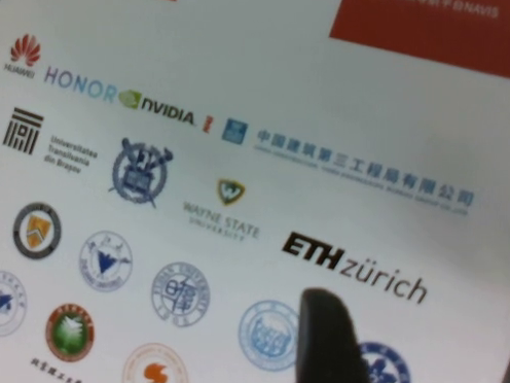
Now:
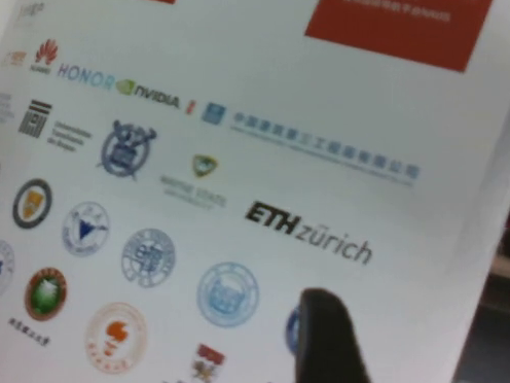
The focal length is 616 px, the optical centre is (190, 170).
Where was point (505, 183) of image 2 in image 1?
out of view
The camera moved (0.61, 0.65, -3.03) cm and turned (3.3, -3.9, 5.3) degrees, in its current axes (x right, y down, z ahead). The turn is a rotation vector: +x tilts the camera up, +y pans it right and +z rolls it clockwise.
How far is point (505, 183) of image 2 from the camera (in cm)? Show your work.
Match in image 1: out of view, so can't triangulate
Depth by eye ≈ 16.5 cm
